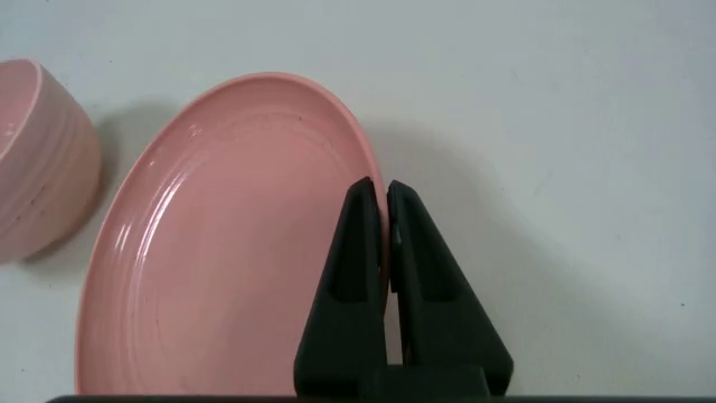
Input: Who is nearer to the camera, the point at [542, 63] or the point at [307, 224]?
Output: The point at [307, 224].
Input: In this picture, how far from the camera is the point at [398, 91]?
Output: 20.4 cm.
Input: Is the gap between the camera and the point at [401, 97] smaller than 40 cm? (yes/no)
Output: Yes.
